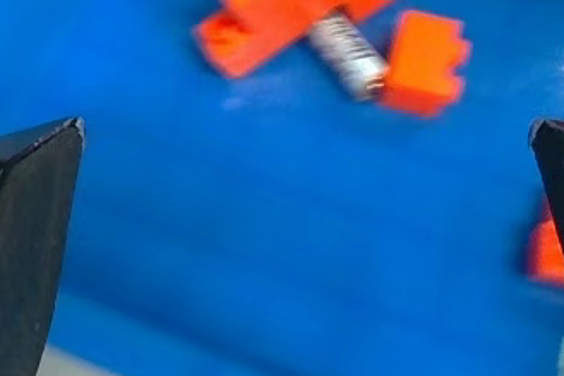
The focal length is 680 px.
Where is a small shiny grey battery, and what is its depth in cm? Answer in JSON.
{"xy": [347, 55], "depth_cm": 21.8}
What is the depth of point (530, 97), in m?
0.220
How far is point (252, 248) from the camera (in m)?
0.199
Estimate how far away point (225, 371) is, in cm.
13.4
